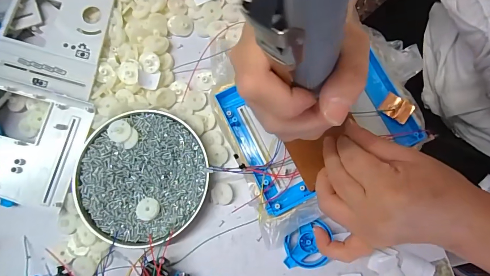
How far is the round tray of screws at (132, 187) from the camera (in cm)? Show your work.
Edges: (140, 109), (140, 249)
Physical size ≈ 14.5 cm
Apparent size = 249 - 109 = 140 px
Focal length ≈ 320 px
Distance from the camera = focal length · physical size / apparent size = 320 · 14.5 / 140 = 33.1 cm
